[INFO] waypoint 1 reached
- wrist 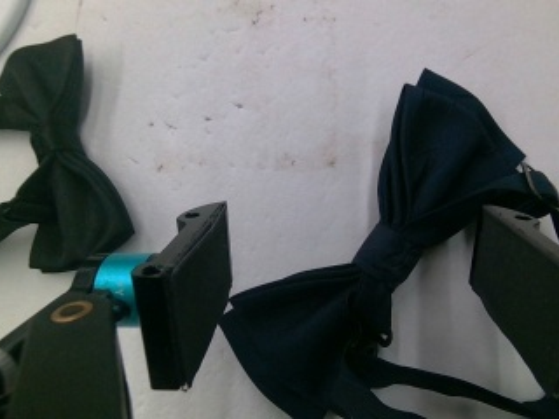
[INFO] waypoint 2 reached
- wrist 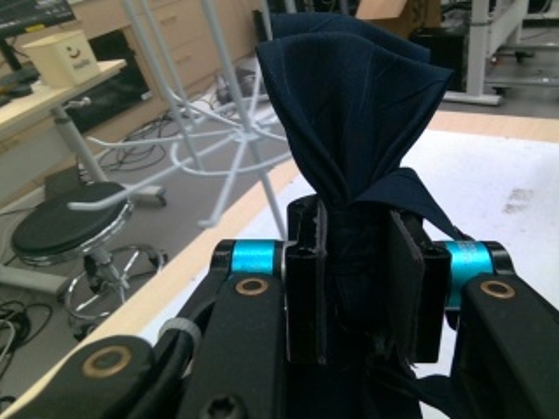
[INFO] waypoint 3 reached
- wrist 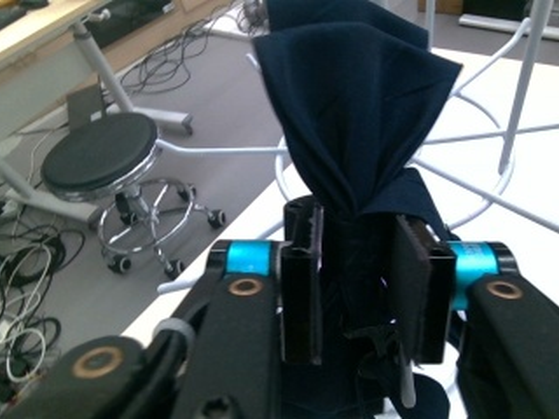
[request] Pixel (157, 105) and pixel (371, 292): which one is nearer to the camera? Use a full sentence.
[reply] Measured from the camera, the closer of pixel (157, 105) and pixel (371, 292) is pixel (371, 292).
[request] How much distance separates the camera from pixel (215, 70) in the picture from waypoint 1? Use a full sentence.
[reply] The picture puts pixel (215, 70) in the picture from waypoint 1 at a depth of 16.3 centimeters.
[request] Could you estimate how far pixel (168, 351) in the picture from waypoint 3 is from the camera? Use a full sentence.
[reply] In camera coordinates, pixel (168, 351) in the picture from waypoint 3 has a depth of 6.5 centimeters.
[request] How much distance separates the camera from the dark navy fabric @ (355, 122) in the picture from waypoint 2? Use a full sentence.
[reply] From the look of it, the dark navy fabric @ (355, 122) in the picture from waypoint 2 is 9.4 centimeters from the camera.
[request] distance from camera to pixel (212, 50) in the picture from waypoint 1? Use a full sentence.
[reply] The distance between the lens and pixel (212, 50) in the picture from waypoint 1 is 16.6 centimeters.
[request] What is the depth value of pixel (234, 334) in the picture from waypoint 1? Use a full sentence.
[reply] The distance from the camera to pixel (234, 334) in the picture from waypoint 1 comes out to 12.7 centimeters.
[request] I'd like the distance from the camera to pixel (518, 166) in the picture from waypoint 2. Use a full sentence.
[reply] From where the picture was taken, pixel (518, 166) in the picture from waypoint 2 is about 46.2 centimeters away.
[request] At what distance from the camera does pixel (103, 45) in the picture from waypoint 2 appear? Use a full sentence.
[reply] Measured from the camera, pixel (103, 45) in the picture from waypoint 2 is 236.3 centimeters away.
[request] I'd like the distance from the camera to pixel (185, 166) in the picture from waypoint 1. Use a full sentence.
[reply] Relative to the camera, pixel (185, 166) in the picture from waypoint 1 sits at a depth of 15.8 centimeters.
